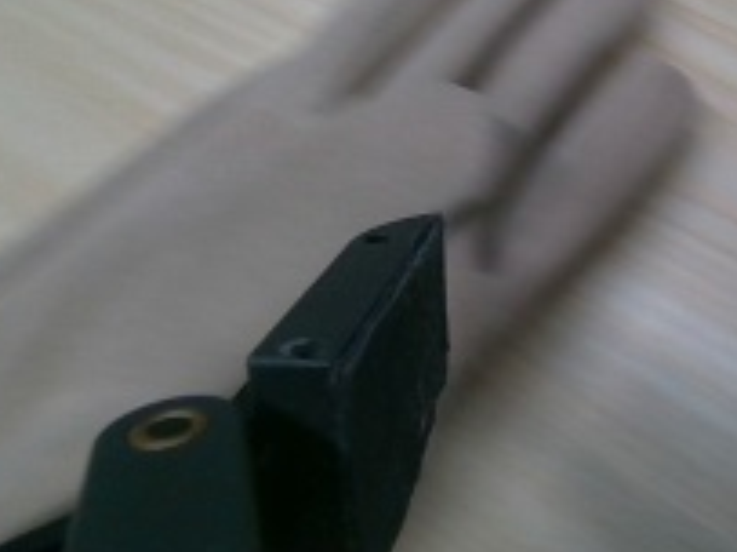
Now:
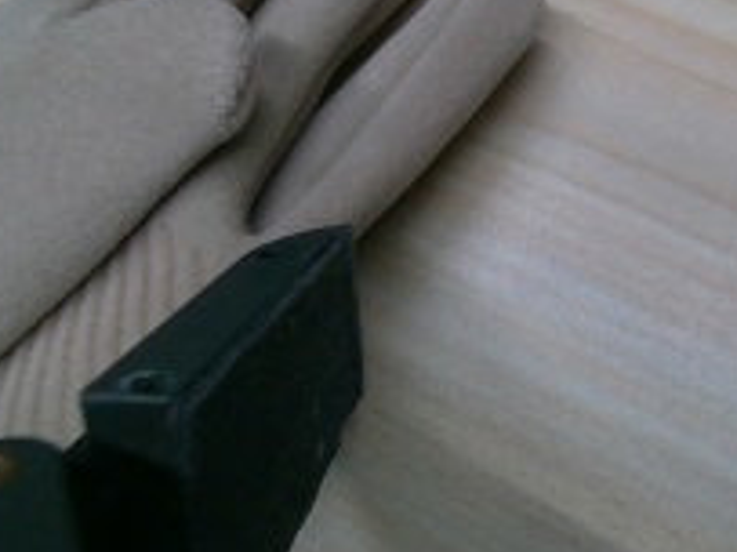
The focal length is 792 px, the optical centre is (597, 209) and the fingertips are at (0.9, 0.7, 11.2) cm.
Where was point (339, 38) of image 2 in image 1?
[538, 118]
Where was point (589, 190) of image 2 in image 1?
[724, 253]
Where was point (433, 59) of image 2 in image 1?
[610, 140]
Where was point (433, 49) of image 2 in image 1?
[609, 131]
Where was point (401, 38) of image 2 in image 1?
[585, 121]
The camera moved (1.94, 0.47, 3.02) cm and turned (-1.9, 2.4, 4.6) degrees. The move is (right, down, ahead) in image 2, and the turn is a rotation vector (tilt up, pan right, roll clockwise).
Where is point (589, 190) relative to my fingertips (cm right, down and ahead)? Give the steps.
In image 1: (724, 253)
Lens distortion: small
Without the rotation = (724, 253) rotated by (1.9, -2.4, -4.6) degrees = (692, 218)
Shift in x = 692 - 589 = 103 px
Pixels from centre = 692 - 597 = 95 px
Depth = (focal length · move right - pixels from centre · move ahead) / shift = (792 · 1.94 - 95 · 3.02) / 103 = (1536.48 - 286.9) / 103 = 1249.58 / 103 = 12.1 cm
Right of the camera = (x - centre x) · depth / focal length = (589 - 597) · 12.1 / 792 = -0.1 cm
Down from the camera = (y - centre y) · depth / focal length = (190 - 209) · 12.1 / 792 = -0.3 cm
From the fingertips = (right, down, depth) - fingertips = (-0.1, -0.3, 12.1) - (0.9, 0.7, 11.2) = (-1.0, -1.0, 0.9) cm
Between the fingers? maybe
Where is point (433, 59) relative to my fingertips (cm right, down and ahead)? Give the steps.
In image 1: (610, 140)
Lens distortion: small
Without the rotation = (610, 140) rotated by (1.9, -2.4, -4.6) degrees = (570, 114)
Shift in x = 570 - 433 = 137 px
Pixels from centre = 570 - 597 = -27 px
Depth = (focal length · move right - pixels from centre · move ahead) / shift = (792 · 1.94 - (-27) · 3.02) / 137 = (1536.48 - (-81.54)) / 137 = 1618.02 / 137 = 11.8 cm
Right of the camera = (x - centre x) · depth / focal length = (433 - 597) · 11.8 / 792 = -2.4 cm
Down from the camera = (y - centre y) · depth / focal length = (59 - 209) · 11.8 / 792 = -2.2 cm
From the fingertips = (right, down, depth) - fingertips = (-2.4, -2.2, 11.8) - (0.9, 0.7, 11.2) = (-3.3, -2.9, 0.6) cm
Between the fingers? no
